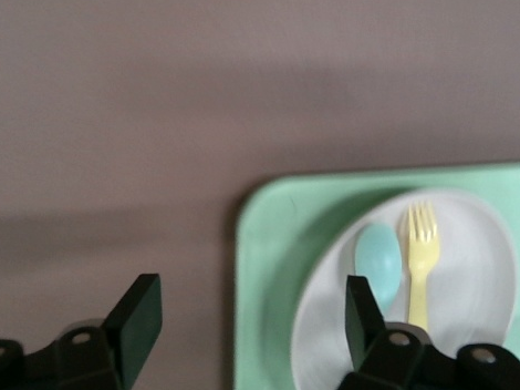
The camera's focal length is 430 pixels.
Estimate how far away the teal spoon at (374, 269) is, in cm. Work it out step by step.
Physical span ≈ 3.5 cm
Edge pixels: (355, 269), (401, 269)
Span in the image = 401 − 355 = 46 px
Distance from the camera = focal length × physical span ÷ span in the image = 430 × 3.5 ÷ 46 = 32.7 cm
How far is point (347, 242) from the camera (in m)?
0.302
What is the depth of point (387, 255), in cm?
30.8
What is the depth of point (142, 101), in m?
0.248
